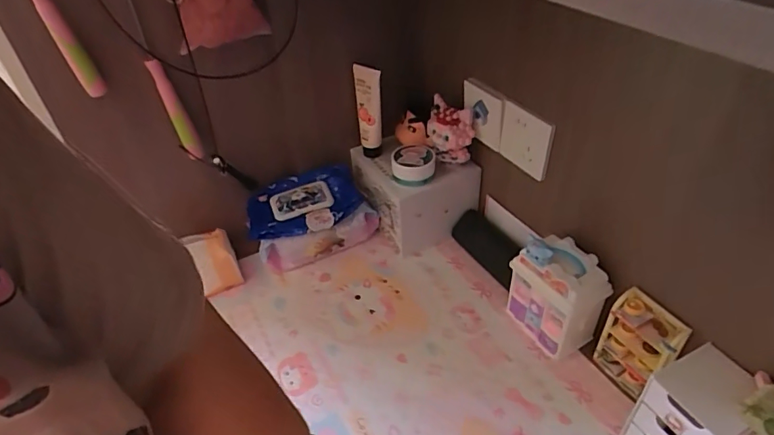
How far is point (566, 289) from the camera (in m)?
0.613
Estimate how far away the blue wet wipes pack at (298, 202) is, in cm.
79.3
